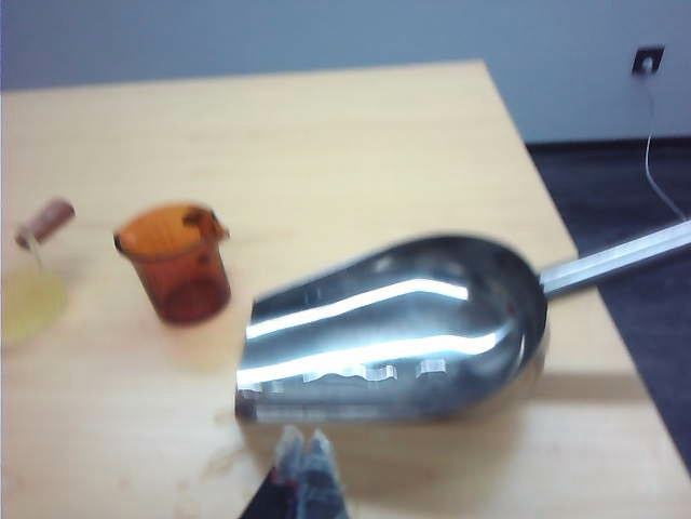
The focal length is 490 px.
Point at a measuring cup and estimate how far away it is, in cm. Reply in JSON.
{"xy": [178, 297], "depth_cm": 30.0}
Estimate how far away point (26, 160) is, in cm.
53.1
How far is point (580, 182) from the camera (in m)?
1.795
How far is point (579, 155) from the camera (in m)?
1.940
